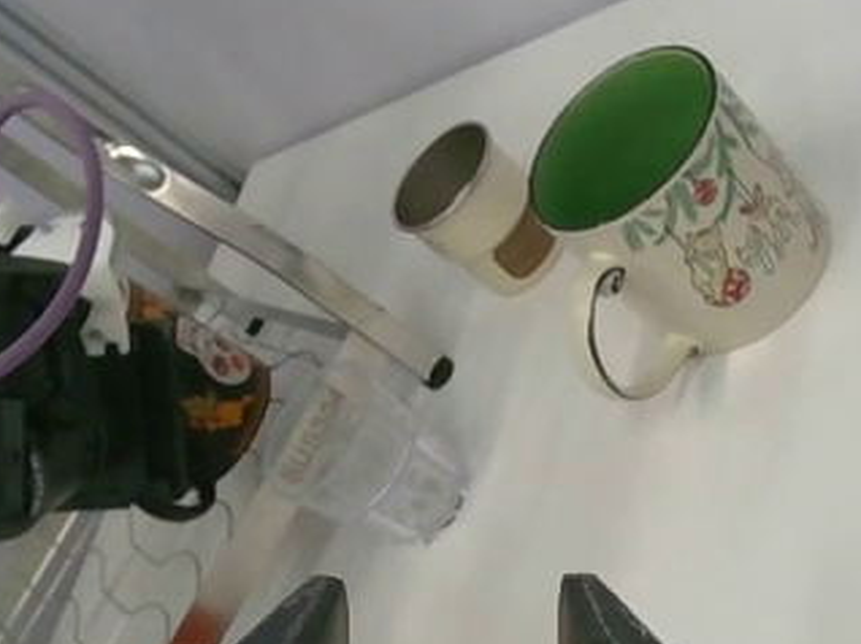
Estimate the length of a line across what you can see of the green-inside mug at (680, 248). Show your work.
Actual span ≈ 14.3 cm
Opposite edges: (592, 83), (734, 348)
Span in pixels = √((734 - 592)² + (348 - 83)²) = 301 px
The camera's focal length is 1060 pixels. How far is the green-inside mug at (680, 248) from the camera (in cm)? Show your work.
Distance = focal length · actual span / span in pixels = 1060 · 14.3 / 301 = 50.4 cm
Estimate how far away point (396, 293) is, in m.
0.754
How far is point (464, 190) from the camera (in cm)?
59.2
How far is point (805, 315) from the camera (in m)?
0.496
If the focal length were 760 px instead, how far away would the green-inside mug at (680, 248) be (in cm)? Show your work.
Distance = focal length · actual span / span in pixels = 760 · 14.3 / 301 = 36.1 cm
